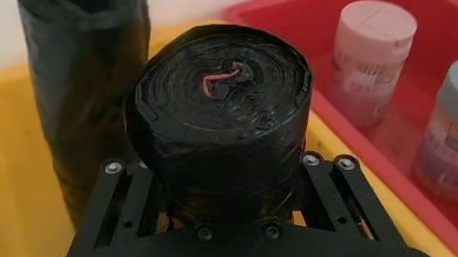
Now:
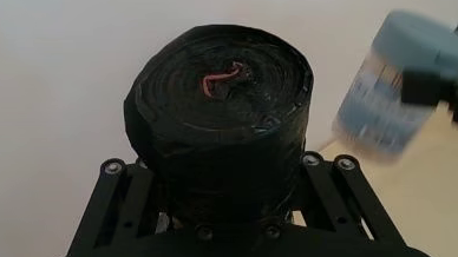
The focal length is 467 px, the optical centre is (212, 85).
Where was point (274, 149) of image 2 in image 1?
on the gripper
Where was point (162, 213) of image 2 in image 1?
moved
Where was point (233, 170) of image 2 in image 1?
on the gripper
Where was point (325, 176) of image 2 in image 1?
on the gripper
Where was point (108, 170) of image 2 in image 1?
on the gripper
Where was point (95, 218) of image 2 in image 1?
on the gripper
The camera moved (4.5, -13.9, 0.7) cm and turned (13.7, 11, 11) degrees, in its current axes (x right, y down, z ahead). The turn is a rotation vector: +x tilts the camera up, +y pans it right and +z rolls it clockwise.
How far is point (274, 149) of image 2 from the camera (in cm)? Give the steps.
Match in image 1: it moves with the camera, so can't triangulate
Depth ≈ 11.7 cm
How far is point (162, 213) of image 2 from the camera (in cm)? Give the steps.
Match in image 1: it moved, so can't triangulate
Depth ≈ 14.6 cm
